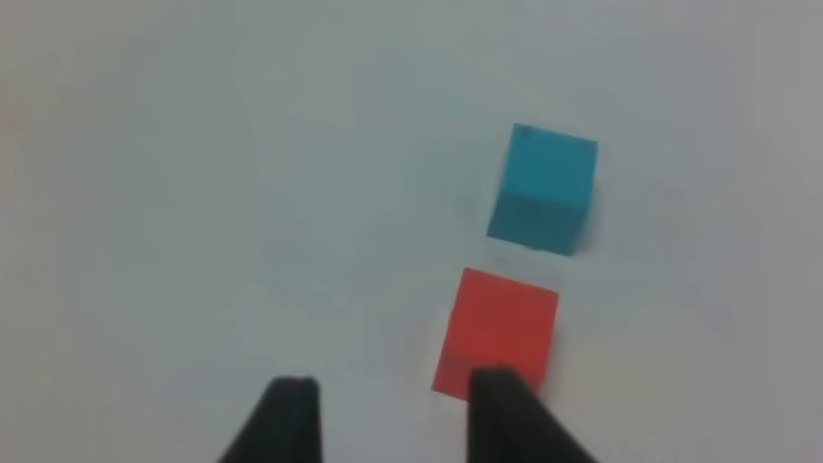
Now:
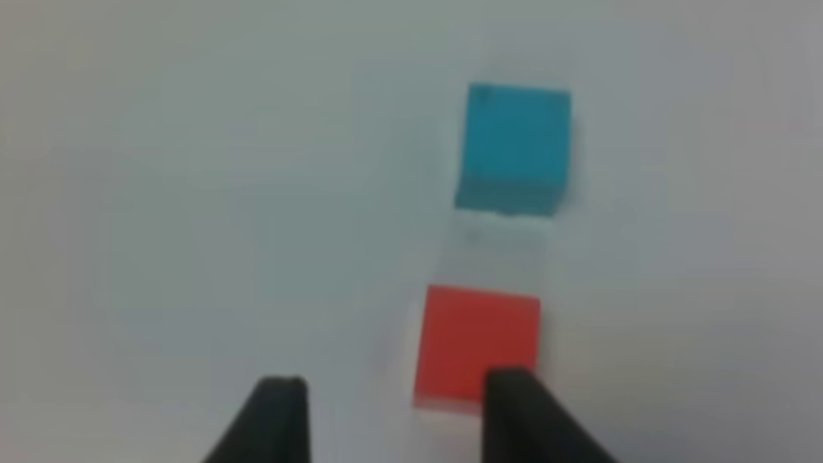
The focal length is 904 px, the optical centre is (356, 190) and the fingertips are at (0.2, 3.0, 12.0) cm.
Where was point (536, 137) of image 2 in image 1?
[566, 172]
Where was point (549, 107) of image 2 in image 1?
[580, 151]
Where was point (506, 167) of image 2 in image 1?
[539, 190]
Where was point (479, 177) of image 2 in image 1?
[514, 198]
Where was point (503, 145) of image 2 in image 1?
[538, 173]
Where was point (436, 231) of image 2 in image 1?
[468, 252]
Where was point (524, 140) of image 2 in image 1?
[556, 172]
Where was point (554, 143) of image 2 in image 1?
[581, 178]
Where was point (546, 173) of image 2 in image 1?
[574, 199]
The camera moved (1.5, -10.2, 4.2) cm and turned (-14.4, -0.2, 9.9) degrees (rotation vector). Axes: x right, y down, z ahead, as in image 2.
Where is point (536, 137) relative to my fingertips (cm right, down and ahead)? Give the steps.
Same point in image 1: (566, 172)
Lens distortion: small
With the camera's turn undone = (566, 172) rotated by (14.4, 0.2, -9.9) degrees = (552, -99)
Parallax in y = -99 - 137 = -236 px
Pixels from centre = -99 - 190 = -289 px
Depth = (focal length · move down - pixels from centre · move ahead) / parallax = (904 · (-10.2) - (-289) · 4.2) / (-236) = (-9220.8 - (-1213.8)) / (-236) = -8007 / (-236) = 33.9 cm
Right of the camera = (x - centre x) · depth / focal length = (536 - 356) · 33.9 / 904 = 6.8 cm
Down from the camera = (y - centre y) · depth / focal length = (137 - 190) · 33.9 / 904 = -2.0 cm
From the fingertips = (right, down, depth) - fingertips = (6.8, -2.0, 33.9) - (0.2, 3.0, 12.0) = (6.6, -5.0, 21.9) cm
Between the fingers? no
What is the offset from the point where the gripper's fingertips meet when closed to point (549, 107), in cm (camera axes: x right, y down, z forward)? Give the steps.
Same point in image 1: (580, 151)
Lens distortion: small
With the camera's turn undone = (580, 151) rotated by (14.4, 0.2, -9.9) degrees = (564, -124)
Parallax in y = -124 - 107 = -231 px
Pixels from centre = -124 - 190 = -314 px
Depth = (focal length · move down - pixels from centre · move ahead) / parallax = (904 · (-10.2) - (-314) · 4.2) / (-231) = (-9220.8 - (-1318.8)) / (-231) = -7902 / (-231) = 34.2 cm
Right of the camera = (x - centre x) · depth / focal length = (549 - 356) · 34.2 / 904 = 7.3 cm
Down from the camera = (y - centre y) · depth / focal length = (107 - 190) · 34.2 / 904 = -3.1 cm
From the fingertips = (right, down, depth) - fingertips = (7.3, -3.1, 34.2) - (0.2, 3.0, 12.0) = (7.1, -6.1, 22.2) cm
Between the fingers? no
